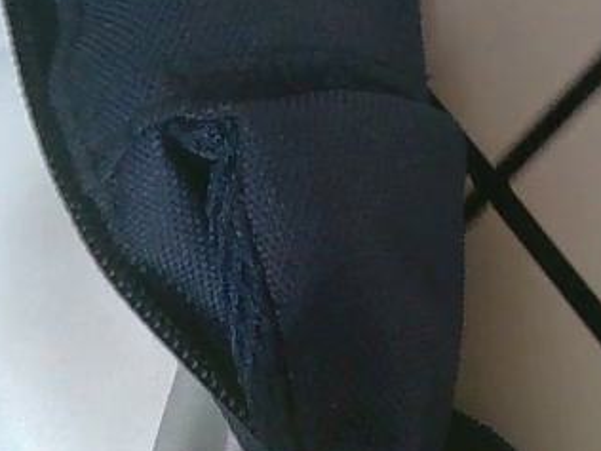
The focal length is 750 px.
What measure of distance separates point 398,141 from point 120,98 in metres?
0.036

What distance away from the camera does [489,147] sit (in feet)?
0.372

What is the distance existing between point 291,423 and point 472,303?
46mm

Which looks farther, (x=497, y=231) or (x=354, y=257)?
(x=497, y=231)

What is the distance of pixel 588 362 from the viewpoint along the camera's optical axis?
0.101 metres

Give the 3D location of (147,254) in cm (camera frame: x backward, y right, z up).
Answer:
(-9.2, -1.8, -0.4)

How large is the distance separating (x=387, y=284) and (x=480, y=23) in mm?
49

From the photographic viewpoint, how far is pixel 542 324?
0.106 metres

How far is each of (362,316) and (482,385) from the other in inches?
1.42

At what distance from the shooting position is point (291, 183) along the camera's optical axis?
0.086 meters

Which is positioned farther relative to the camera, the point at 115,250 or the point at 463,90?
the point at 463,90

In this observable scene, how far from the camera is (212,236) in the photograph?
87 mm

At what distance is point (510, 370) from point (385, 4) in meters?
0.058

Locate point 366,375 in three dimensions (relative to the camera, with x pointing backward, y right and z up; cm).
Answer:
(-8.4, 0.7, -1.7)

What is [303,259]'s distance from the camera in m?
0.084

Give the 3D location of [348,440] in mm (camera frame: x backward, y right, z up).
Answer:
(-80, 5, -23)

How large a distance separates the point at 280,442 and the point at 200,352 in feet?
0.049

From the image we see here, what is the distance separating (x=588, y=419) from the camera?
0.100 meters

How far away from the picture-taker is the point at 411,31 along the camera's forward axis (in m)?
0.117

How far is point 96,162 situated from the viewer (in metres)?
0.098

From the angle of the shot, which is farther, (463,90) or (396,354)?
(463,90)
